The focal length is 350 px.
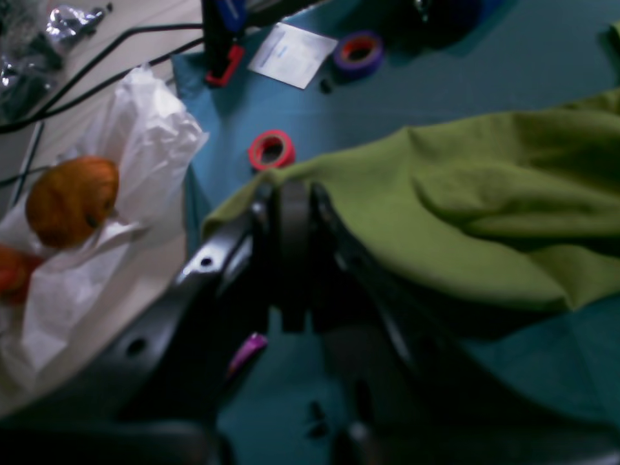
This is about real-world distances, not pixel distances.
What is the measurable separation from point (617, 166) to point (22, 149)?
71.9 cm

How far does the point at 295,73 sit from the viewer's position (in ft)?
1.32

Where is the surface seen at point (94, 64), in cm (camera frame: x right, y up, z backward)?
(-34.3, 26.7, -54.0)

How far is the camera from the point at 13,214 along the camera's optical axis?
0.43 metres

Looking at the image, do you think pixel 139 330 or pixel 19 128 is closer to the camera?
pixel 139 330

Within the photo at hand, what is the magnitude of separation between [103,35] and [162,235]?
412 millimetres

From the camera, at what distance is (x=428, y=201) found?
0.29 m

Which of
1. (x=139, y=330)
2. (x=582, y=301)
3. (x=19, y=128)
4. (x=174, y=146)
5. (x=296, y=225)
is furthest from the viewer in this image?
(x=19, y=128)

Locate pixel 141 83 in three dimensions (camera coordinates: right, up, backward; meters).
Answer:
(-0.190, 0.168, -0.385)

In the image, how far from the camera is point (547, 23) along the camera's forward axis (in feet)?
1.09

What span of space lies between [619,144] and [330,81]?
0.26 meters

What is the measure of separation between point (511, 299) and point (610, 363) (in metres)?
0.07

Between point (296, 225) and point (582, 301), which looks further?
point (582, 301)

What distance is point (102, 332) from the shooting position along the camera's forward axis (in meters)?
0.37

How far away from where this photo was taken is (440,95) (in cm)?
33.9

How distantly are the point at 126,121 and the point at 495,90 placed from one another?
0.38m

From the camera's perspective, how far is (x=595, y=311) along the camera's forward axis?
0.817 feet

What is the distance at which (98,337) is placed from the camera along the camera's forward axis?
14.43 inches

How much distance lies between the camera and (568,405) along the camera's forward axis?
0.24m

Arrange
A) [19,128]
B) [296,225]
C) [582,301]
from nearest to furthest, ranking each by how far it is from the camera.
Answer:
[296,225], [582,301], [19,128]

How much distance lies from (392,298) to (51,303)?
0.40 metres

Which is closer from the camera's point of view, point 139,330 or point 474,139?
point 139,330

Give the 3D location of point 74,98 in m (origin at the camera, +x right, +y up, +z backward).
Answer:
(-0.366, 0.209, -0.525)
